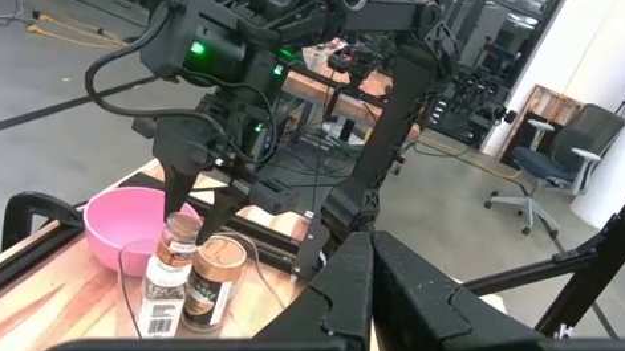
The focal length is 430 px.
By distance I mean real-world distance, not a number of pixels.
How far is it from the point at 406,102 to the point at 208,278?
0.35 m

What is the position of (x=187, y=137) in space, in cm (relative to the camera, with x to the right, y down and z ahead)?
(-11.0, -3.4, 38.7)

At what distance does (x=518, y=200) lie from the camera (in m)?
3.50

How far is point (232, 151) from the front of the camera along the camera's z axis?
1.346 feet

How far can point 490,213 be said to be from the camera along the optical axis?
3.46 meters

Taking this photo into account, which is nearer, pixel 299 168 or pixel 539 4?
pixel 299 168

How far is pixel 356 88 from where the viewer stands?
1974mm

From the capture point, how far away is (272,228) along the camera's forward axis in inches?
31.59

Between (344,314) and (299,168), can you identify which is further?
(299,168)

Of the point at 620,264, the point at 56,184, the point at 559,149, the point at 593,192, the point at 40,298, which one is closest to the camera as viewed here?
the point at 40,298

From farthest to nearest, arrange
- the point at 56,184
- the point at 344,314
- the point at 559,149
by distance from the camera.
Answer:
the point at 559,149 > the point at 56,184 > the point at 344,314

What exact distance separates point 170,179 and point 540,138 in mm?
3968

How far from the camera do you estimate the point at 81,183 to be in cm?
212.8

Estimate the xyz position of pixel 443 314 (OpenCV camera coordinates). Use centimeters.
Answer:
(2.0, 2.1, 6.4)

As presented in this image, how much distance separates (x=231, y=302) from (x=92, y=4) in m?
5.21

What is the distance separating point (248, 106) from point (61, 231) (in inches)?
14.73

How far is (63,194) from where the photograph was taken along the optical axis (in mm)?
2012

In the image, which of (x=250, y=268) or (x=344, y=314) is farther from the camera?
(x=250, y=268)

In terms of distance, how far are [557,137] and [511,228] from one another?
0.91 m

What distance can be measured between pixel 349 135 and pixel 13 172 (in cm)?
205.8

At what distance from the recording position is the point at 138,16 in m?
5.00

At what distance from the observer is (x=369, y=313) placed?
68 millimetres

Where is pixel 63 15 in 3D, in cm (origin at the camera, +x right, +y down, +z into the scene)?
(-239.5, -154.5, 423.6)
